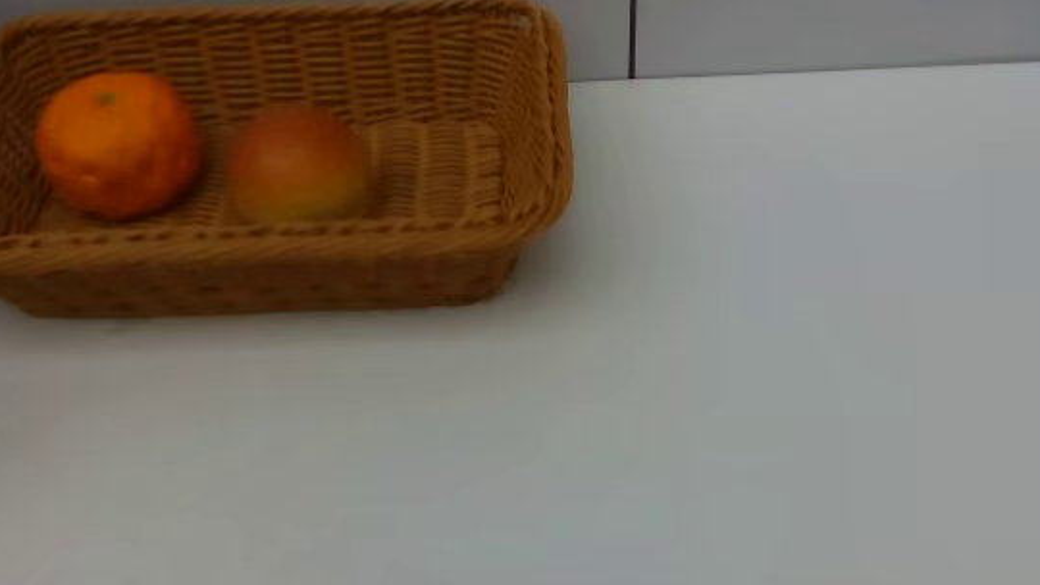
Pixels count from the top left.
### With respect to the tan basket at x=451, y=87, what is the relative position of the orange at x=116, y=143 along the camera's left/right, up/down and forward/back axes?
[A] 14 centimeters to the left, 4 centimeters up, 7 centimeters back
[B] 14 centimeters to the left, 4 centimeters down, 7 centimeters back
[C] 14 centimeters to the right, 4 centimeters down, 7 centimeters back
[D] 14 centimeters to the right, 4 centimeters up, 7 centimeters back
[B]

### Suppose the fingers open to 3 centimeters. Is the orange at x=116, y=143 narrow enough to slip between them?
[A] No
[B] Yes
[A]

